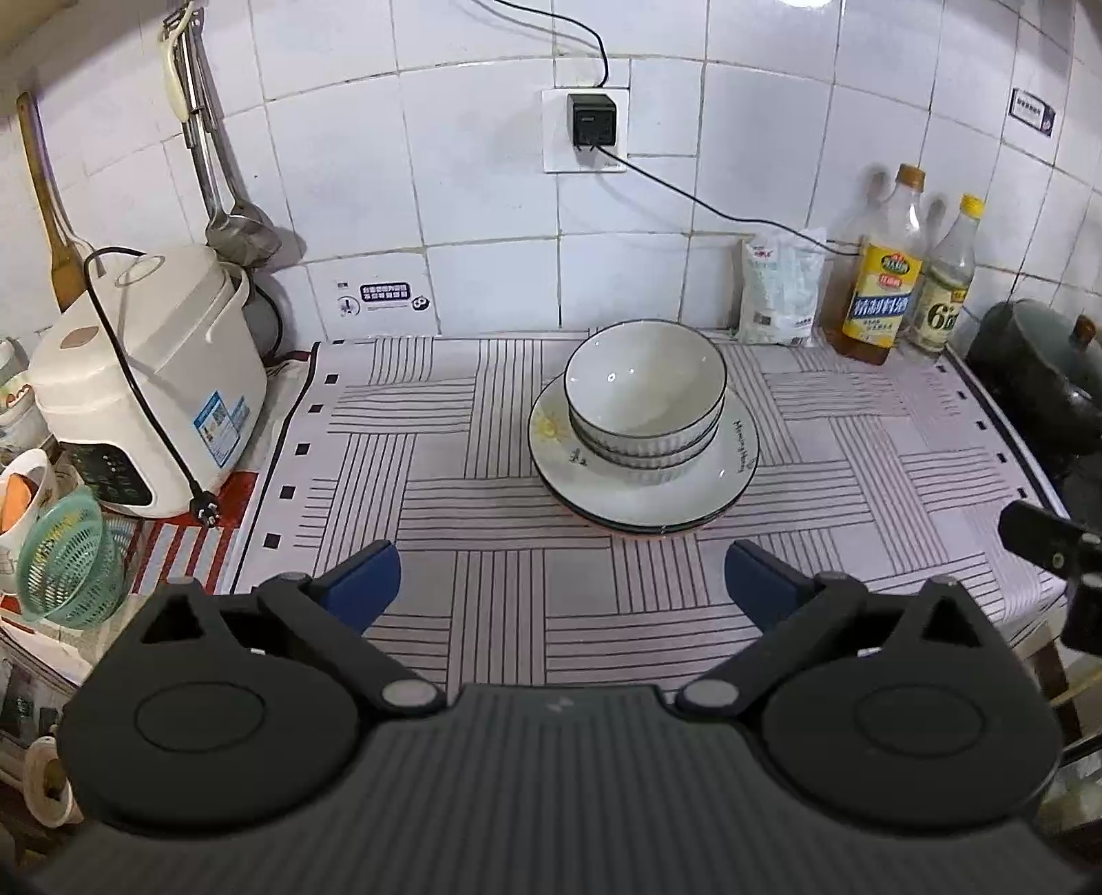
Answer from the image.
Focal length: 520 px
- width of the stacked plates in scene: 0.165 meters.
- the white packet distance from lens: 0.532 meters.
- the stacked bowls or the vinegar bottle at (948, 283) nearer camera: The stacked bowls.
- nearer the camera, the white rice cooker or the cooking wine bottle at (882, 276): The white rice cooker.
